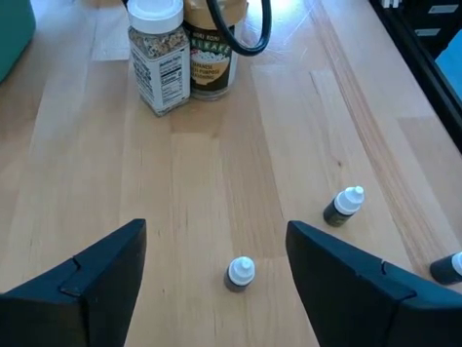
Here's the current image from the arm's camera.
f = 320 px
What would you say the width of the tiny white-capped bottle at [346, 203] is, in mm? 19 millimetres or so.
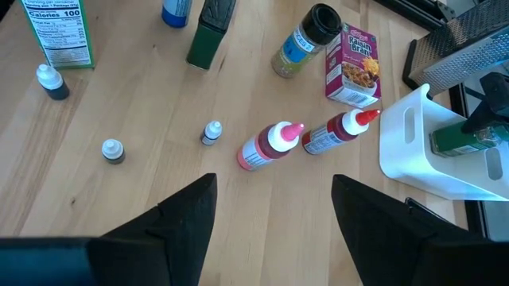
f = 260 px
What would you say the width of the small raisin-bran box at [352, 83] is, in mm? 82 millimetres or so.
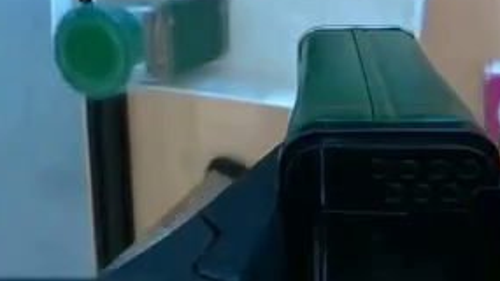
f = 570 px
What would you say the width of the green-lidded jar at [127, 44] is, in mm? 38 millimetres or so.
